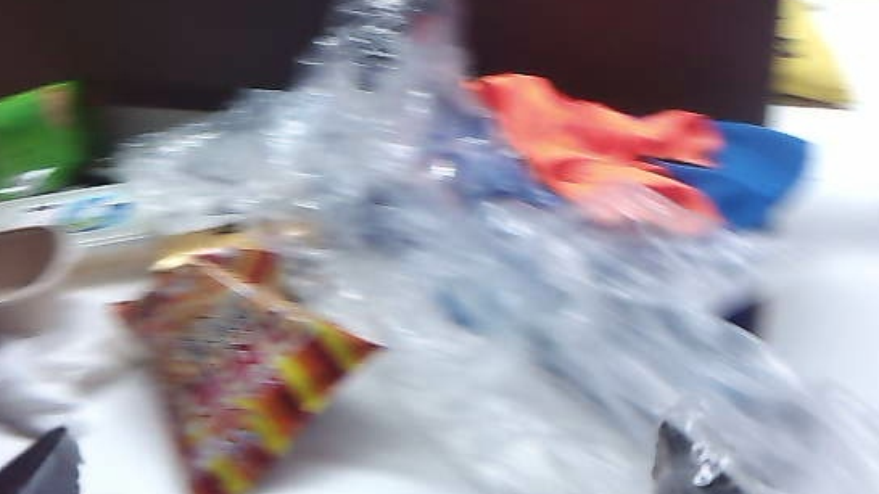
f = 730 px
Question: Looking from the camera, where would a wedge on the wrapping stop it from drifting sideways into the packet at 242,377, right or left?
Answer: Left.

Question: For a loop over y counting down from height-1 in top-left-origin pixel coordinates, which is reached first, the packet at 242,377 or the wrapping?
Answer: The packet.

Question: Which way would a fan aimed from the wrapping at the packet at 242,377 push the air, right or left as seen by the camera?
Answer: Left.

